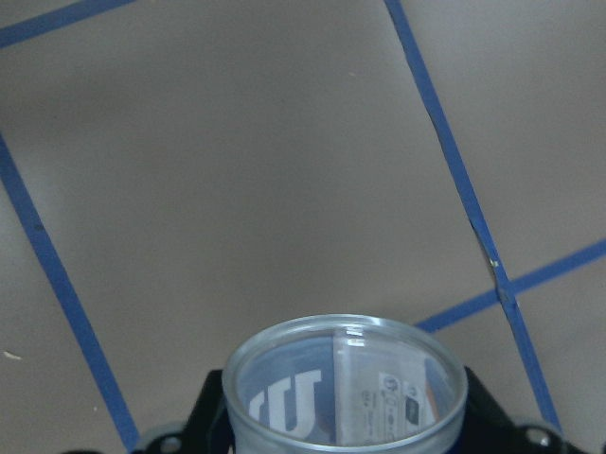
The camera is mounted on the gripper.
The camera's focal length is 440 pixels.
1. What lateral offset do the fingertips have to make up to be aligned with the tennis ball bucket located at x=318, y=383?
0.6 cm left.
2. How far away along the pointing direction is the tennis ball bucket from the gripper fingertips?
About 2.2 cm.
